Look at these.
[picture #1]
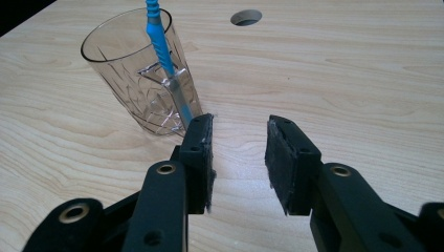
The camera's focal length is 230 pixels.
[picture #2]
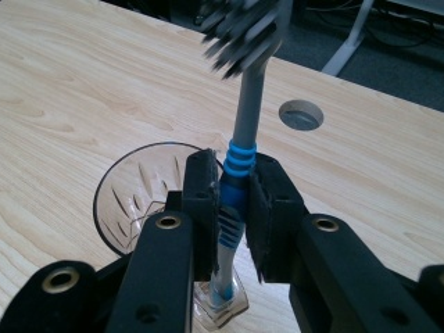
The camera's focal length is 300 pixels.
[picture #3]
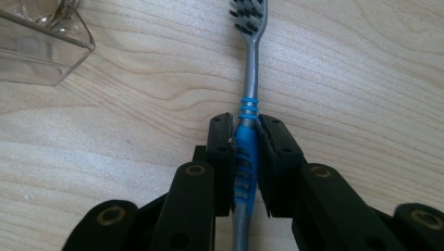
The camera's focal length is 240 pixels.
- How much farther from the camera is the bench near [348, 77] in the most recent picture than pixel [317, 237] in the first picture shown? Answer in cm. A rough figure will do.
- 4 centimeters
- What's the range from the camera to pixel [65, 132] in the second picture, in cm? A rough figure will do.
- About 32 centimeters
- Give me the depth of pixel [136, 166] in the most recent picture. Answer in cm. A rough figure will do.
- About 12 centimeters
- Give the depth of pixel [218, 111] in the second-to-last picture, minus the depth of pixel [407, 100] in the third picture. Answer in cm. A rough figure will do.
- 23 centimeters
